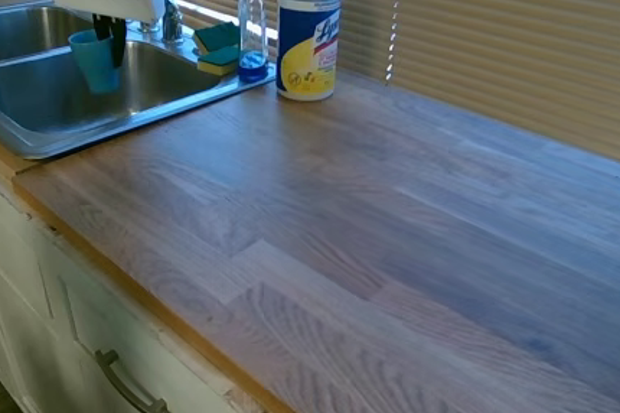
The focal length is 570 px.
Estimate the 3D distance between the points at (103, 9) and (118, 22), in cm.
3.2
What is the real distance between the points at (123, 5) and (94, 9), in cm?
6.0
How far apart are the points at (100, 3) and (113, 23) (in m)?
0.04
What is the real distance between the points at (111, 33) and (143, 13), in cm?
9.0
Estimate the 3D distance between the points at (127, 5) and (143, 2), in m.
0.03
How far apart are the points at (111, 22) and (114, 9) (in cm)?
3.2
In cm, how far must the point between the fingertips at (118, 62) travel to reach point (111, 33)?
5.9
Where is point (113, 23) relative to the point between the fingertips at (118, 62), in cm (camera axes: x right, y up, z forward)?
0.5, 5.4, -5.8
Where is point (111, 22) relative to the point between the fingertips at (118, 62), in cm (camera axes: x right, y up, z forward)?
0.3, 5.6, -5.9
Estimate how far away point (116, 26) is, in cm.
97.1
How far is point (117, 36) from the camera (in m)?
0.98
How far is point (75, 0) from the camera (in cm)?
96.0
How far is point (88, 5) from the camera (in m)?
0.96
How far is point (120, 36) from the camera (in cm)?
98.0
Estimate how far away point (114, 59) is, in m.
1.01
